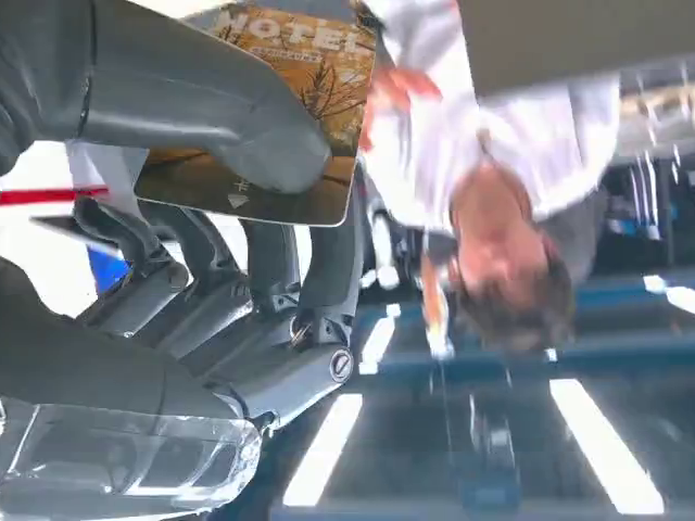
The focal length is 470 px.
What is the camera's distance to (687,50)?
0.231 m

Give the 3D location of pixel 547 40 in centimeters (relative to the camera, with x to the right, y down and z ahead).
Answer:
(10.2, -11.2, 24.6)

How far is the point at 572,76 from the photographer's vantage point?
239 mm

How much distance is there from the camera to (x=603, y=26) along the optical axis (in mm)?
242

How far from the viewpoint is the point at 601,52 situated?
239 mm

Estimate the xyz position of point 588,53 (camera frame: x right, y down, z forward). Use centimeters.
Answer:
(11.9, -10.3, 24.0)

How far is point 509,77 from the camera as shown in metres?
0.246

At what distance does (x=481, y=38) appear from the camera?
0.834 feet

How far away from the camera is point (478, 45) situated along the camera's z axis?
0.254m

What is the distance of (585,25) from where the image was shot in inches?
9.61

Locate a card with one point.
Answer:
(324, 93)
